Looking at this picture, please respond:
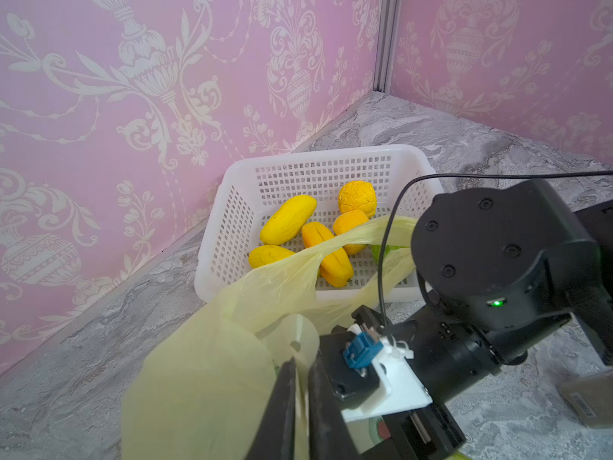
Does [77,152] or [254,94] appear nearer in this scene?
[77,152]

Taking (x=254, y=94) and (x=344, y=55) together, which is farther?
(x=344, y=55)

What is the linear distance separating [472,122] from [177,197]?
700mm

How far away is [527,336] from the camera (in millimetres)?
168

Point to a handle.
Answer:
[367, 229]

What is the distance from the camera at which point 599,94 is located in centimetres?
51.4

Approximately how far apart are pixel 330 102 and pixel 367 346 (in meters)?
0.659

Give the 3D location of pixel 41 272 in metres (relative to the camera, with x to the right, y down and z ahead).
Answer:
(-0.412, 0.062, 0.393)

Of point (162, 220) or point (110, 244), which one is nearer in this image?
point (110, 244)

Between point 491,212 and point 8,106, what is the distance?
483 mm

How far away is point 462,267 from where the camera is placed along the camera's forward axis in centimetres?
13.1

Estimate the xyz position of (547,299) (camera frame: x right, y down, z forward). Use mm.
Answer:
(131, 35, 144)

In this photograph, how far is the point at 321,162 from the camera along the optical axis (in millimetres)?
465

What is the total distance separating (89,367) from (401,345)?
47.7 centimetres

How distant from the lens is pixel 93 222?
16.20 inches

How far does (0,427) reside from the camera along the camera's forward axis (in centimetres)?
36.3

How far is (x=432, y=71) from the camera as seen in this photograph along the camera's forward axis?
0.697 meters

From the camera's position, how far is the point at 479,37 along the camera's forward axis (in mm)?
587
